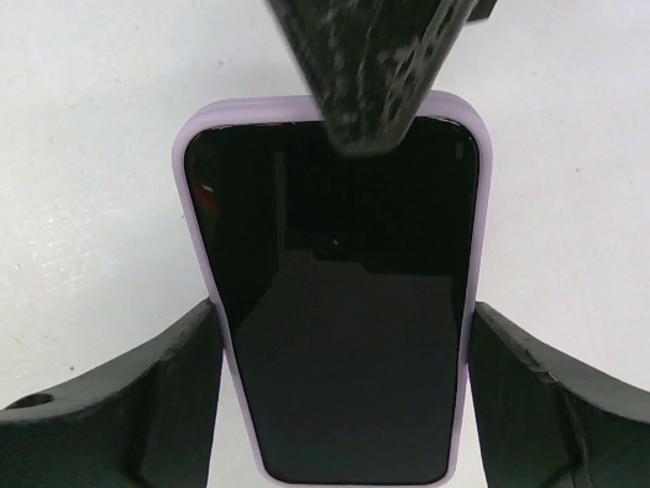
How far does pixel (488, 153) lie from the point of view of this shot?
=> 10cm, roughly.
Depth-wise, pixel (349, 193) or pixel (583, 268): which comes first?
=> Pixel (349, 193) sits closer.
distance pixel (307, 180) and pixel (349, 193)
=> 1cm or so.
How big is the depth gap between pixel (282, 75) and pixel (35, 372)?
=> Pixel (282, 75) is 4cm farther back.
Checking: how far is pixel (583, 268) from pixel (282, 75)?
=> I get 24cm.
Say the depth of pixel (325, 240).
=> I'd estimate 12cm.
